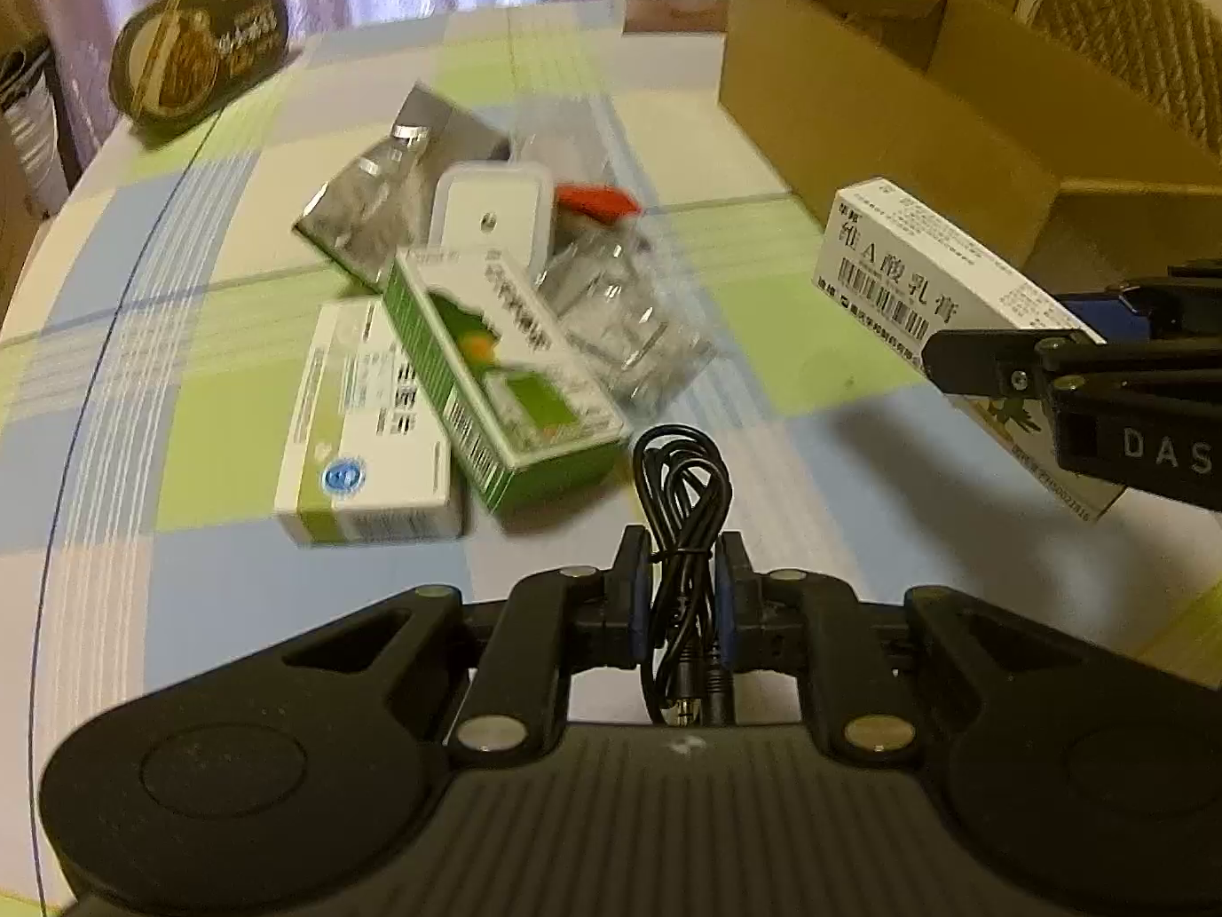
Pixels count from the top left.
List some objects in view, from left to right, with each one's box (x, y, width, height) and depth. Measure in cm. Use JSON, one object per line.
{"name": "green and white box", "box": [275, 298, 188, 244], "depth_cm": 23.2}
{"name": "silver foil packet", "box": [294, 84, 215, 208], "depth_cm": 30.9}
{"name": "green and white box", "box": [384, 247, 244, 263], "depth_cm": 22.9}
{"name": "clear plastic packaging", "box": [512, 97, 104, 89], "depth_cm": 45.4}
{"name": "clear plastic packaging", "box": [538, 225, 177, 190], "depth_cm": 33.0}
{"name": "red plastic object", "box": [555, 183, 87, 42], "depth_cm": 34.9}
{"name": "green and white box", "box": [814, 178, 309, 343], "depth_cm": 19.1}

